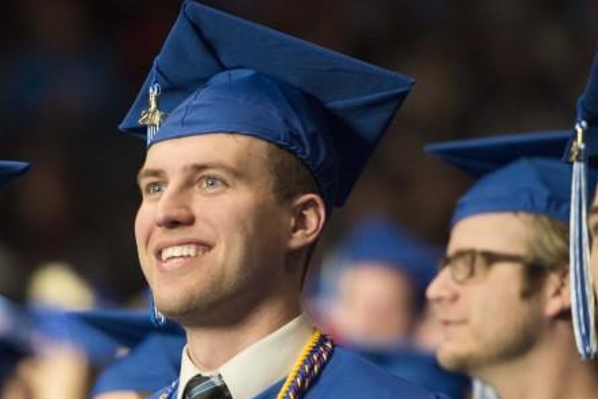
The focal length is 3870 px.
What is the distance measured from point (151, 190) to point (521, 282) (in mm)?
1795

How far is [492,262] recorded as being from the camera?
809 centimetres

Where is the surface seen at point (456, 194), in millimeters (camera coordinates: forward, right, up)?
(18038, 734, 22)

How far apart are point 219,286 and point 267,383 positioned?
0.19 metres

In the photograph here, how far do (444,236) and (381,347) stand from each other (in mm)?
6730

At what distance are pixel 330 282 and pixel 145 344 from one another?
779 centimetres

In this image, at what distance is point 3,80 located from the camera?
68.0 ft

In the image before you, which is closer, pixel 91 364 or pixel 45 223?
pixel 91 364

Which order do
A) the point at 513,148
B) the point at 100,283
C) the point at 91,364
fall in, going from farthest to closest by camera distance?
the point at 100,283, the point at 91,364, the point at 513,148

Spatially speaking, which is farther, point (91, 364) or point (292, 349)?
point (91, 364)

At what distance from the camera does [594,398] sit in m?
7.87

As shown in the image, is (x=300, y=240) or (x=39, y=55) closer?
(x=300, y=240)

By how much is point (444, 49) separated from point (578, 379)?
39.0 feet

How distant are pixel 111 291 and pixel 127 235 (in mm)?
1408

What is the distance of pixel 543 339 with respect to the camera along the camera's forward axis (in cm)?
798

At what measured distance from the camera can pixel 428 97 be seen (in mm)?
19283

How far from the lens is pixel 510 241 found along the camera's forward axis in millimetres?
8081

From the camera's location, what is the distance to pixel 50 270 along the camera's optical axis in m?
16.8

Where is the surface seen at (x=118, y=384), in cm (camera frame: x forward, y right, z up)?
(852, -40, -41)

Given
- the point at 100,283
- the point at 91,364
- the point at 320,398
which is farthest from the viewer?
the point at 100,283

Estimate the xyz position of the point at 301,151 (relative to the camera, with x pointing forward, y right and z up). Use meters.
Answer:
(6.32, 0.00, 0.08)

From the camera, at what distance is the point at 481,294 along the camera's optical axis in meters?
8.06

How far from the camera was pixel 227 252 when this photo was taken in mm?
6136
